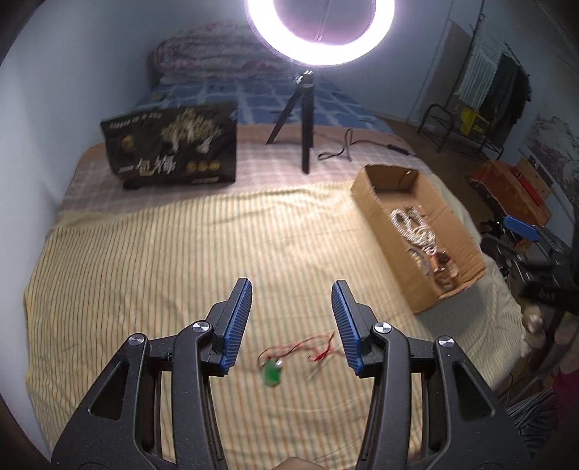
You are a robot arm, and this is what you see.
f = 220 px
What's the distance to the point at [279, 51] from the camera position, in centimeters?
27
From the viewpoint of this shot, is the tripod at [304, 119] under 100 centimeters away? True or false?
true
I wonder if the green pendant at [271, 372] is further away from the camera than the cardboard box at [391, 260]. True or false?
false
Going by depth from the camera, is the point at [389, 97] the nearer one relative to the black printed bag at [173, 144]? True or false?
false
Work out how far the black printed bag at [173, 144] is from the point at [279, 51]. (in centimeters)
22
